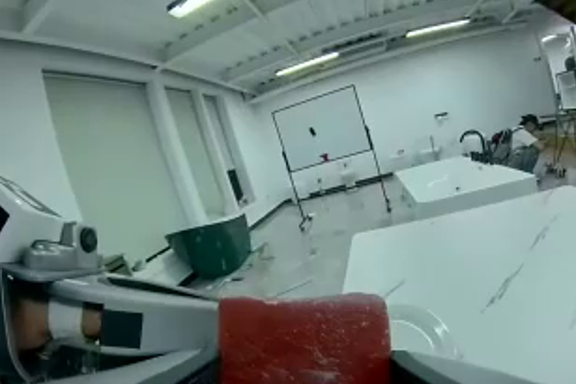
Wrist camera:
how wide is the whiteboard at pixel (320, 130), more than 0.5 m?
yes
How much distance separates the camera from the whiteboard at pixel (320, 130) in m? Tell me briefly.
It's 3.84 m away.
